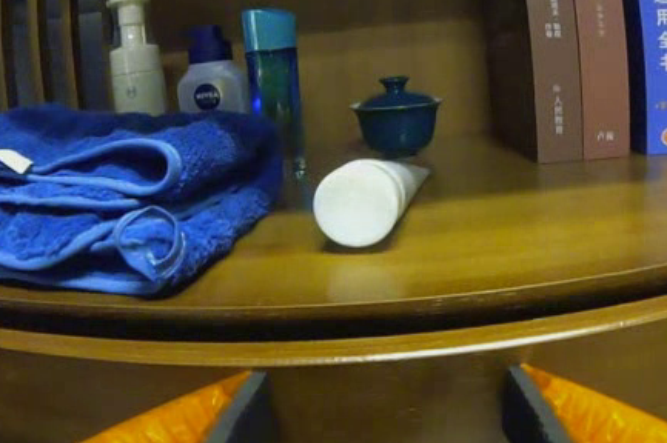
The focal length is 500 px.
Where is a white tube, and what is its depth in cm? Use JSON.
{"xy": [365, 199], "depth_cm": 20.2}
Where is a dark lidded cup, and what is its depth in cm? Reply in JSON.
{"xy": [396, 116], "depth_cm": 37.6}
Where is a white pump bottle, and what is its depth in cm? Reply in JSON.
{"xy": [136, 54], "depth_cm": 35.2}
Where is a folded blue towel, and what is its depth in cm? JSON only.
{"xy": [87, 199], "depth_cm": 17.8}
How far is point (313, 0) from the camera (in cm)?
46.3
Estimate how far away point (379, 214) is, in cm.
20.3
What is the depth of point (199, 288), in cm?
18.0
